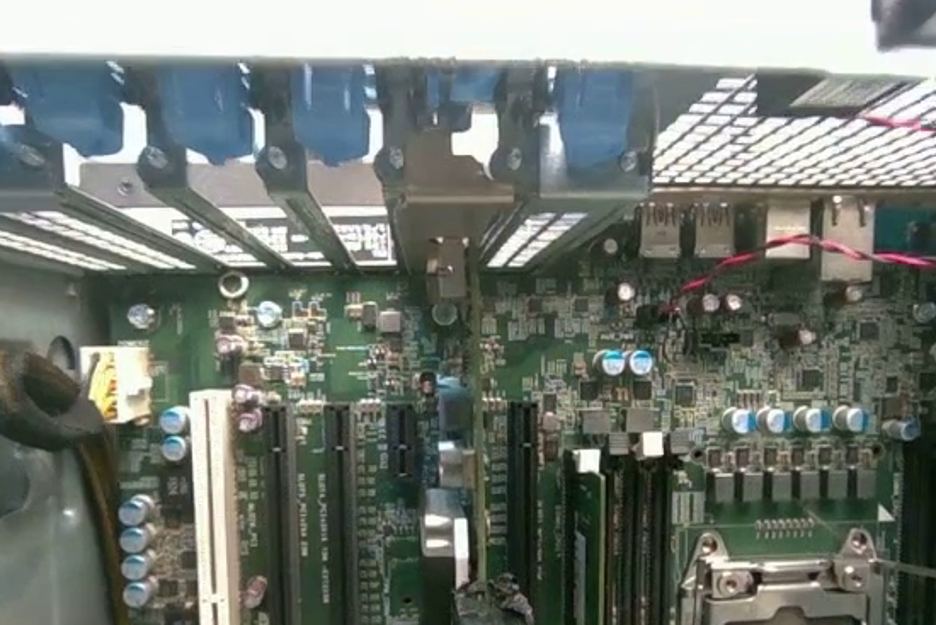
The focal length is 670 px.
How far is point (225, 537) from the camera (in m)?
0.217
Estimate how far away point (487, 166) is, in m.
0.117
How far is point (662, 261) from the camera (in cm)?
22.1
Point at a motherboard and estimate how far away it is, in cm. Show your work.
Pixel: (667, 460)
Edge pixels: (121, 462), (900, 481)
Apparent size = sqrt((900 - 121)^2 + (481 - 462)^2) = 779 px
Physical size: about 27.3 cm
Distance from the camera = focal length * physical size / apparent size = 670 * 27.3 / 779 = 23.5 cm
